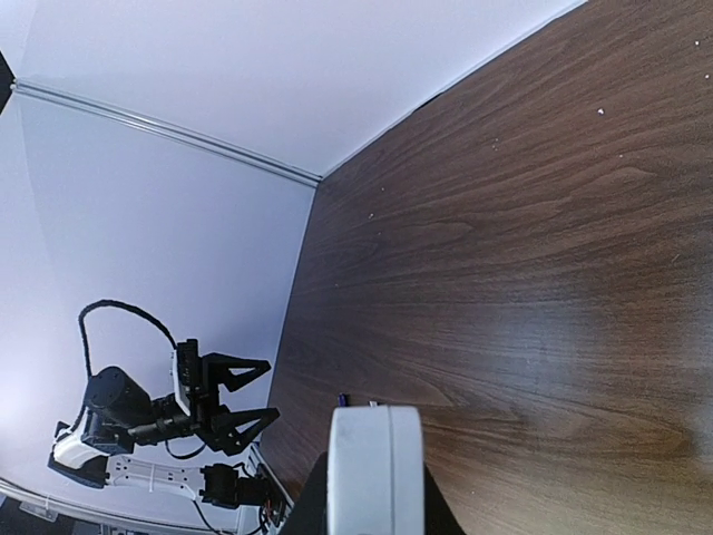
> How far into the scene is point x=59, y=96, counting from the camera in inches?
about 28.1 inches
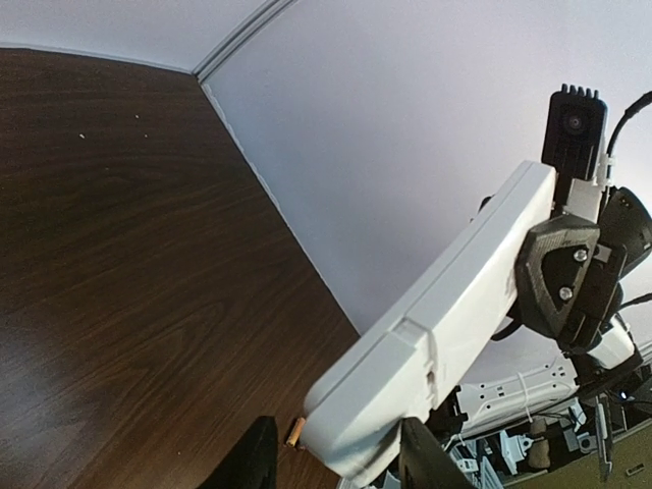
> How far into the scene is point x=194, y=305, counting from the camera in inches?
about 14.1 inches
